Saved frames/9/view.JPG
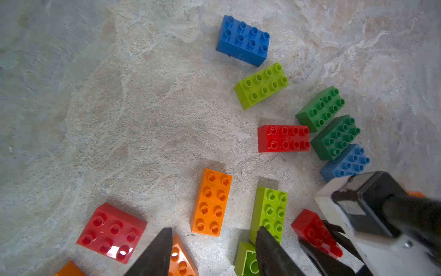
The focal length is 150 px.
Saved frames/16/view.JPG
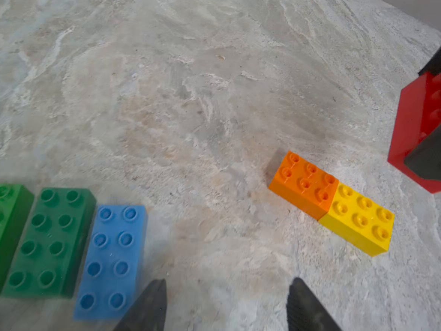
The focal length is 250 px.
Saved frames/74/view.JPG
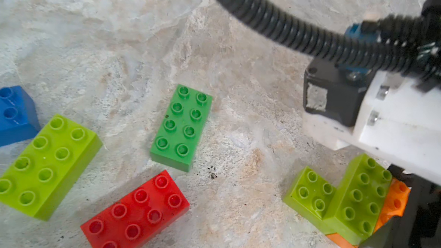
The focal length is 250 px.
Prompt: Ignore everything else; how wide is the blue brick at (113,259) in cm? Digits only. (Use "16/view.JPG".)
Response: 3.2

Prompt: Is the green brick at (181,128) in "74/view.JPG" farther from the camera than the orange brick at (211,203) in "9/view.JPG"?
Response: yes

